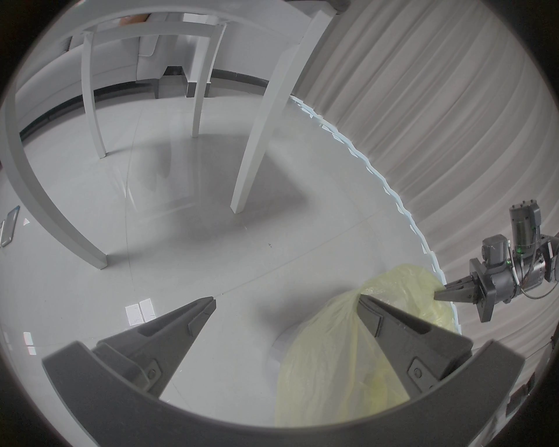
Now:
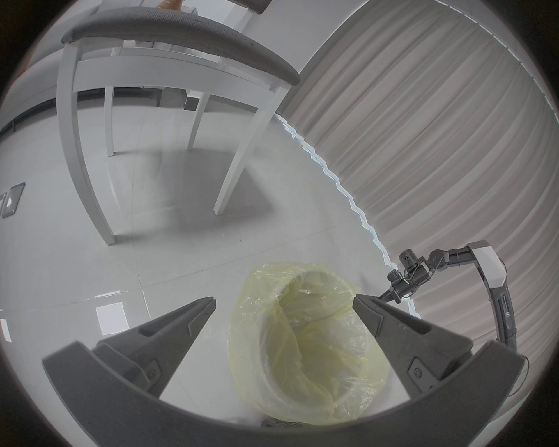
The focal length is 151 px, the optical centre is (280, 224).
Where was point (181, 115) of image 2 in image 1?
[184, 103]
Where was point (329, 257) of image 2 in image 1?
[373, 252]
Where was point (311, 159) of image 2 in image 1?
[334, 139]
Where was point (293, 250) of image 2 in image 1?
[335, 249]
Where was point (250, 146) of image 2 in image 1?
[277, 107]
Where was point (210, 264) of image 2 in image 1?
[233, 283]
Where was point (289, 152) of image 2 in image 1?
[311, 132]
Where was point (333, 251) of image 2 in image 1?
[376, 245]
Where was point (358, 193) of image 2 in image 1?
[391, 174]
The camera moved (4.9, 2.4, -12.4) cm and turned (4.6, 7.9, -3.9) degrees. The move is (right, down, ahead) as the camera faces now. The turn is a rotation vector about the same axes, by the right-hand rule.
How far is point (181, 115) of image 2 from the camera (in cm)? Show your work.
Same point in image 1: (184, 103)
Lens distortion: too large to triangulate
Estimated depth ≈ 68.2 cm
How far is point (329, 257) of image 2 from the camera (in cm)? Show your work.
Same point in image 1: (373, 252)
Lens distortion: too large to triangulate
Estimated depth ≈ 69.7 cm
